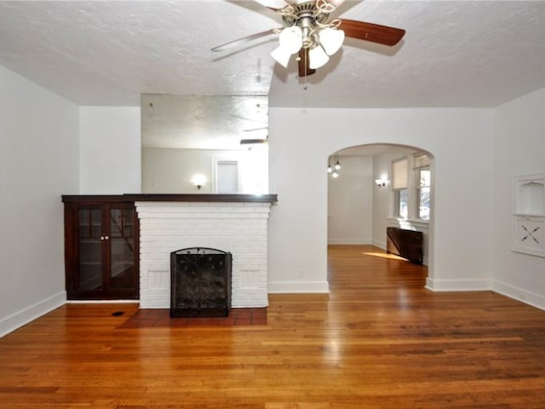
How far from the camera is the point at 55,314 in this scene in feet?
10.4

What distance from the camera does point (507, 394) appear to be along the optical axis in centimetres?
195

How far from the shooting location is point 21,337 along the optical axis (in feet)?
8.56

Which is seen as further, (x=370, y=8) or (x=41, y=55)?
(x=41, y=55)

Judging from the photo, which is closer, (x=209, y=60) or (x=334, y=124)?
(x=209, y=60)

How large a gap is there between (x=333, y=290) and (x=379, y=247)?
4.41m

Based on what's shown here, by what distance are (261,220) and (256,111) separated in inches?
56.8

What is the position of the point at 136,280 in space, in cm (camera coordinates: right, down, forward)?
(-184, 102, 356)

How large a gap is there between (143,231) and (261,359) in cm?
211

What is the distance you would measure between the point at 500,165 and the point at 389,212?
142 inches

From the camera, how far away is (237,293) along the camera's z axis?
11.1ft

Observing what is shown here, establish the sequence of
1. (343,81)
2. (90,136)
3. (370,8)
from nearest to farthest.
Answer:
(370,8) < (343,81) < (90,136)

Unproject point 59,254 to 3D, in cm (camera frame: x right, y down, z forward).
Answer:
(-278, 65, 341)

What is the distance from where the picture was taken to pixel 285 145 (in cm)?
393

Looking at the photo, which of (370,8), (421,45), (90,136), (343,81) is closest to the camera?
(370,8)

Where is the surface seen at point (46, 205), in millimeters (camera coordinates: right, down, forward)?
(-2773, 11, 3209)

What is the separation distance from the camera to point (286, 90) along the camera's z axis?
3.33 meters

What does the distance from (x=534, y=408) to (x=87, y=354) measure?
344 cm

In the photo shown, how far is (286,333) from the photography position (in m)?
2.73

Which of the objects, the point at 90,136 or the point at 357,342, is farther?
the point at 90,136

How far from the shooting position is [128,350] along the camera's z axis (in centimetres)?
240

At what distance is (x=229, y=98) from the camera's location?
11.4 ft

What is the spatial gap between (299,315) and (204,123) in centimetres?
267
